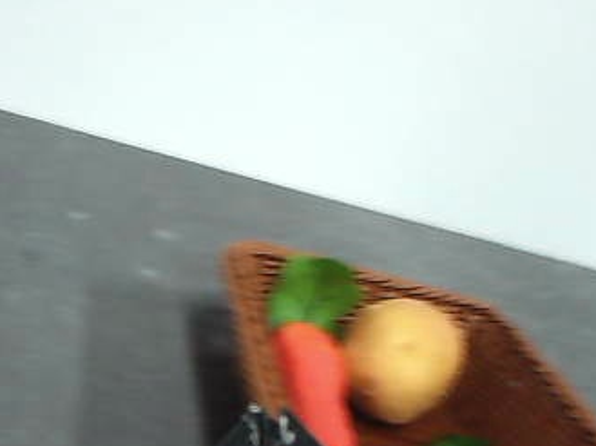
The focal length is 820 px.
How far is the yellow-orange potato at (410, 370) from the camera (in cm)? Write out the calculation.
Actual size ≈ 6.5 cm
Endpoints: (398, 298), (418, 418)
Apparent size = √((418 − 398)² + (418 − 298)²) = 122 px
Distance = focal length × actual size ÷ apparent size = 820 × 6.5 ÷ 122 = 43.7 cm
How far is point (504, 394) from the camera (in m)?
0.467
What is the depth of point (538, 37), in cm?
79.0
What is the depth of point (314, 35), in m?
0.744
